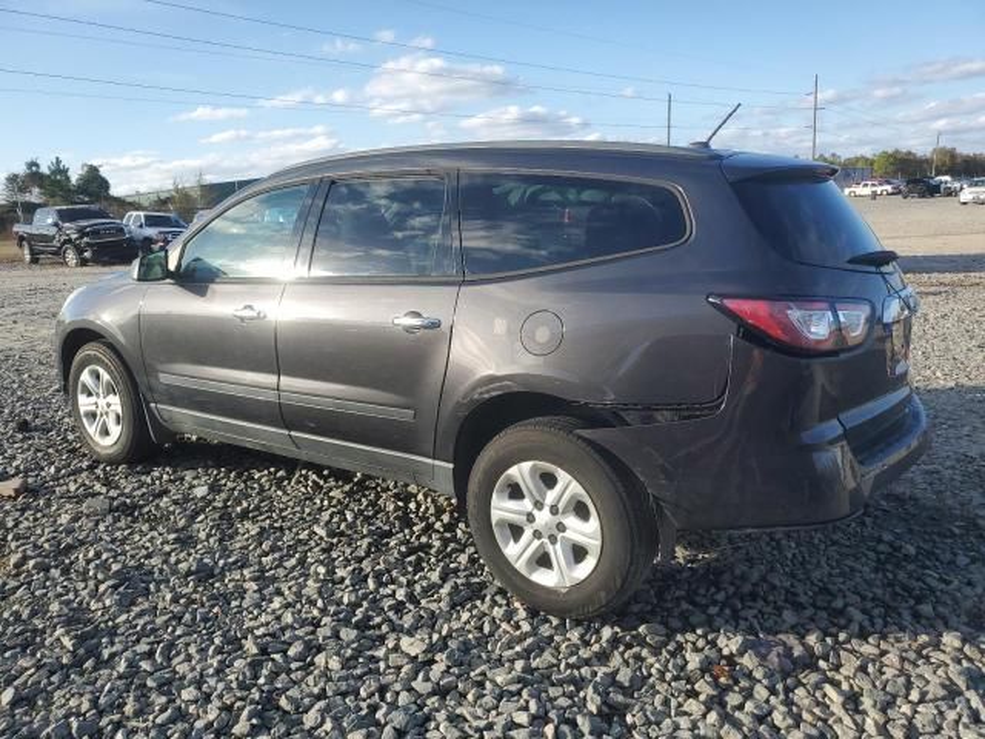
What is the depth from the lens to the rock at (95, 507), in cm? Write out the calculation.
Opposite edges: (82, 506), (111, 506)
Actual span parallel to the image plane ≈ 15.6 cm
Apparent span = 111 − 82 = 29 px
Focal length ≈ 840 px
Distance = focal length × actual span ÷ apparent span = 840 × 15.6 ÷ 29 = 451.9 cm
